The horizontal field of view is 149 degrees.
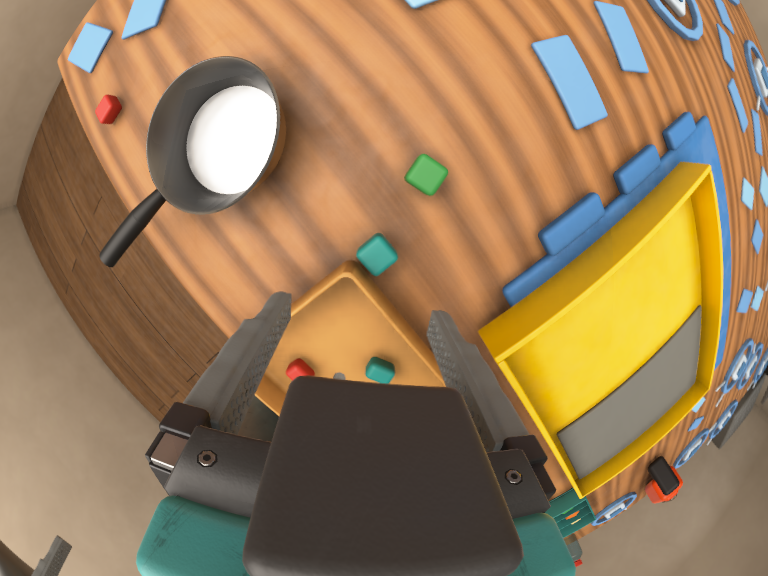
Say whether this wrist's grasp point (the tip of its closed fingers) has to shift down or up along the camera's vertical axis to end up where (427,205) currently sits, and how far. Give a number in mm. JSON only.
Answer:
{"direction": "up", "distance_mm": 93}

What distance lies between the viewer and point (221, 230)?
26.9 cm

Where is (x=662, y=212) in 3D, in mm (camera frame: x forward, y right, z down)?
(204, 298, -81)

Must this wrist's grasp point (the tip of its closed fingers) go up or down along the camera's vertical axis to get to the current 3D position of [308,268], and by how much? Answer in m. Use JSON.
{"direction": "up", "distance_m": 0.035}

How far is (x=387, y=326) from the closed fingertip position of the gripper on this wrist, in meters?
0.14

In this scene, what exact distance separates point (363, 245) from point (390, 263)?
0.097ft

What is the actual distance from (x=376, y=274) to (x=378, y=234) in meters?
0.04

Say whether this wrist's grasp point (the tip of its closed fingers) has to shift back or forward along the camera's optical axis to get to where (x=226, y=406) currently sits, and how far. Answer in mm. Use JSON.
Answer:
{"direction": "back", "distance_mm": 94}

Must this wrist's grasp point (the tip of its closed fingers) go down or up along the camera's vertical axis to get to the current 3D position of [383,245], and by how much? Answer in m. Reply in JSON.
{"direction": "up", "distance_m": 0.053}

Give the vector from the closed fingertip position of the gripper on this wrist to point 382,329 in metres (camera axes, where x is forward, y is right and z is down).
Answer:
(0.137, 0.012, 0.028)

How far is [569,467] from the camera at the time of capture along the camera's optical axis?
407mm

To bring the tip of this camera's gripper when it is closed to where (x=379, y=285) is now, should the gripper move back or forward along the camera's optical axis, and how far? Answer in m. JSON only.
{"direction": "forward", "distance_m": 0.126}

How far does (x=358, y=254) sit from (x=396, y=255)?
34 millimetres

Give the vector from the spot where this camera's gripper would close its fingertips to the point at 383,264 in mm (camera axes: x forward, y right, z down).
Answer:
(93, 13, -36)

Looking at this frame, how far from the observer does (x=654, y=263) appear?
0.868 feet

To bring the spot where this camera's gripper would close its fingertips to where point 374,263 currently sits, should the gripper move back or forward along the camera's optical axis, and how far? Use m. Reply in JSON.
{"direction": "forward", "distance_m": 0.093}

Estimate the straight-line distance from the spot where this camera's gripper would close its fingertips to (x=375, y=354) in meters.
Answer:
0.16

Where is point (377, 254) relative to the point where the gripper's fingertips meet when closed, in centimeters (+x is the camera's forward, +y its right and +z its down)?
(9.0, 0.8, -4.5)

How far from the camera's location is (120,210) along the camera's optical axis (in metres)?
0.93

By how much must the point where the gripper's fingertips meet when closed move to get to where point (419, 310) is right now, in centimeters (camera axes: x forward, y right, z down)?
(13.7, 5.1, 0.8)
